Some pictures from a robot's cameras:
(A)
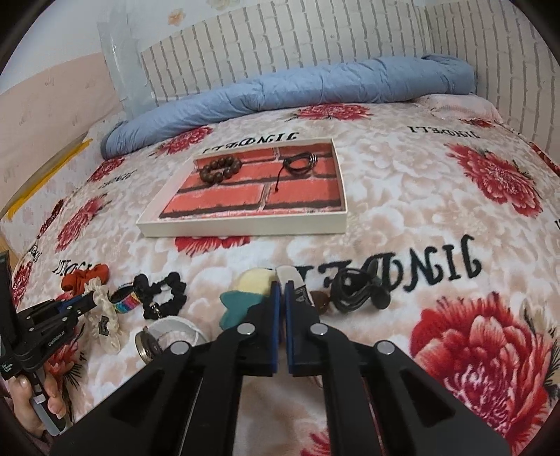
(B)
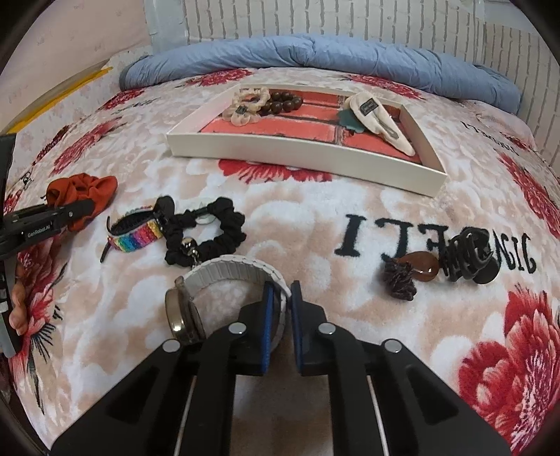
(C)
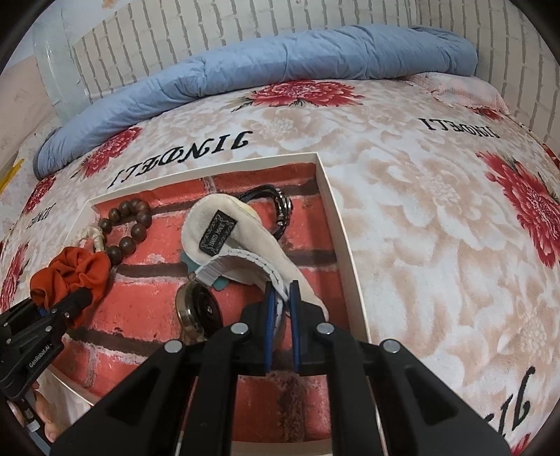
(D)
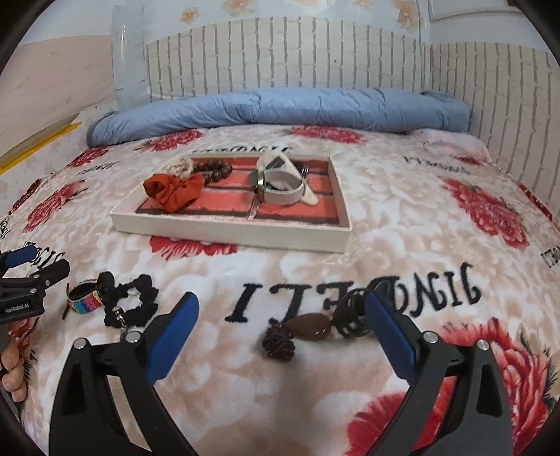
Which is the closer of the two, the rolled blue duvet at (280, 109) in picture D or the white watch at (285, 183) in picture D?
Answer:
The white watch.
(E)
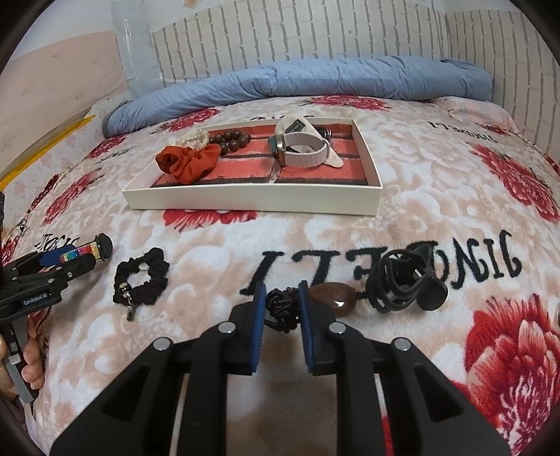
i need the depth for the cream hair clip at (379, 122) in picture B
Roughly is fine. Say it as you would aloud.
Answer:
Twenty-six centimetres.
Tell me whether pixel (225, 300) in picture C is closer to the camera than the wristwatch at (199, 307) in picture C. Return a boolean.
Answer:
False
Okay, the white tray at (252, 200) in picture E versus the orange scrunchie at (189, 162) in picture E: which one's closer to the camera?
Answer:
The white tray.
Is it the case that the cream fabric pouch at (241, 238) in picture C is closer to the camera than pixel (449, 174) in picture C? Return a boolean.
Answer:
True
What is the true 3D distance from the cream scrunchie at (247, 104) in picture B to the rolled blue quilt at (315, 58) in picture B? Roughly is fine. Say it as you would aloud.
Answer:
Fifty-seven centimetres.
